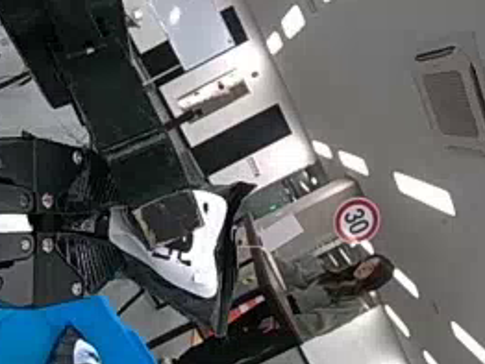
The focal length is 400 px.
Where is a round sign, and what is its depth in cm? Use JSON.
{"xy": [358, 220], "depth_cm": 390.6}
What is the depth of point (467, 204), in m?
3.479
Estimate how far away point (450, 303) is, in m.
4.838
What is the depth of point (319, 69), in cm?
526.0
